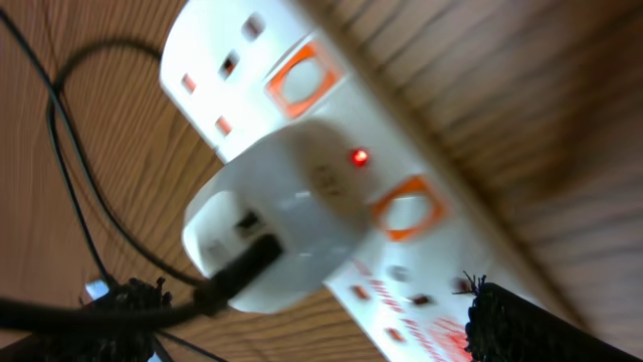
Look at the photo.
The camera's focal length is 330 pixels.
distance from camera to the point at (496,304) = 8.4cm.
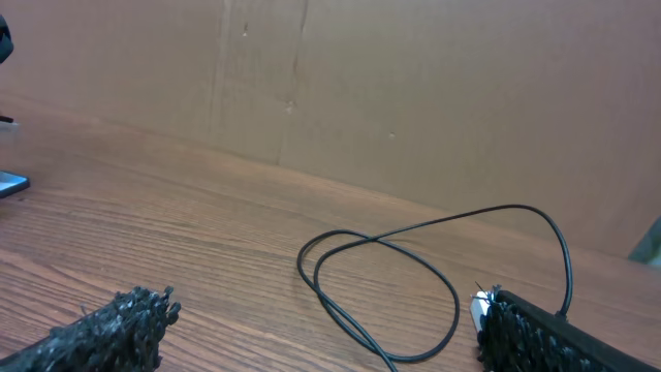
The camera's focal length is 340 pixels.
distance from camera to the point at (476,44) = 53.0cm.
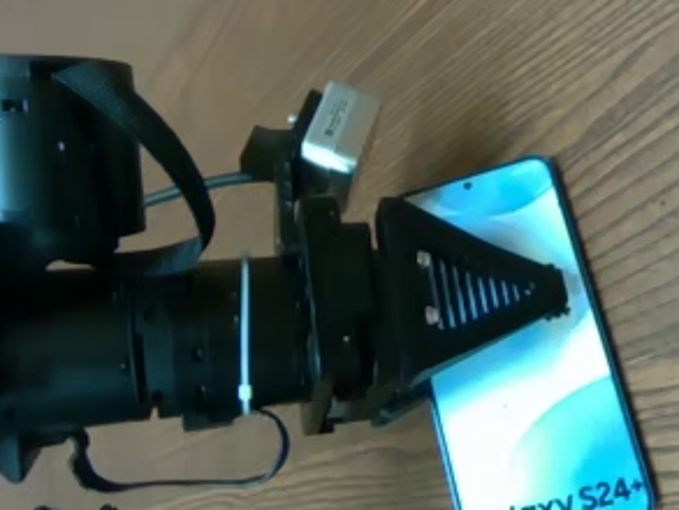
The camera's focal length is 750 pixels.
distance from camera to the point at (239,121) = 58.1cm.
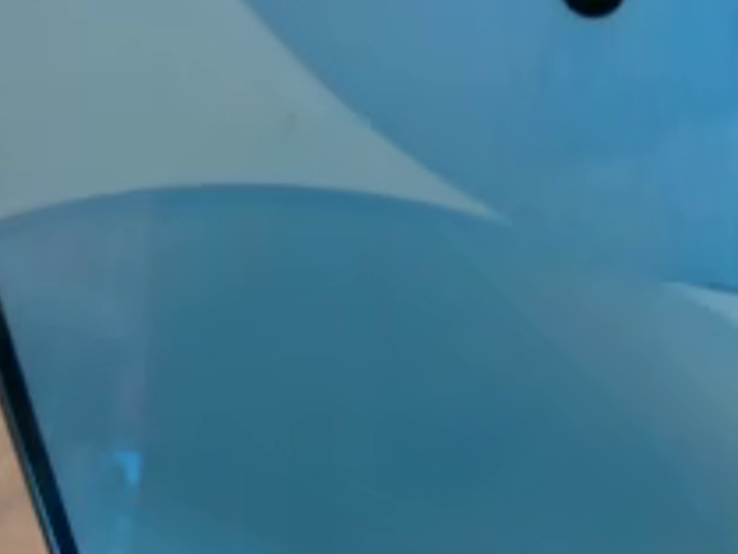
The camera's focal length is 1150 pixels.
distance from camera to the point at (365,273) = 6.8cm.
